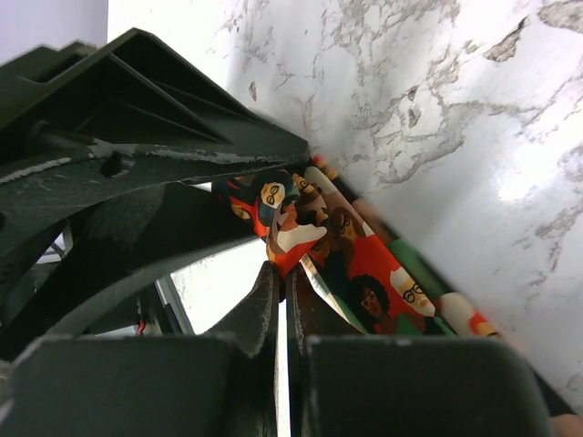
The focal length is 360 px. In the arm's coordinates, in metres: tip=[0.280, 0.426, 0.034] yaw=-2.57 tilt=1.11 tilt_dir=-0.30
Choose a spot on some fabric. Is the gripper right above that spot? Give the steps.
Fabric: pixel (304, 211)
Spot straight below the gripper: (323, 261)
Error right in the image ≈ 0.015 m (measured in the arm's xy plane; from this camera angle, the point appears left of the landing spot)
Error up in the image ≈ 0.026 m
Image right, in the arm's axes = (cos(yaw), sin(yaw)) = (cos(-2.57), sin(-2.57)) = (-0.841, -0.541)
Image up, in the arm's axes = (-sin(yaw), cos(yaw)) = (0.541, -0.841)
Move = error right * image right + error up * image up = 0.015 * (-0.841, -0.541) + 0.026 * (0.541, -0.841) = (0.001, -0.030) m
Goal = tip + move = (0.280, 0.426) + (0.001, -0.030) = (0.281, 0.396) m
Length of the move = sqrt(0.001^2 + (-0.030)^2) = 0.030 m
Lined up (within 0.02 m)? 0.030 >= 0.02, so no
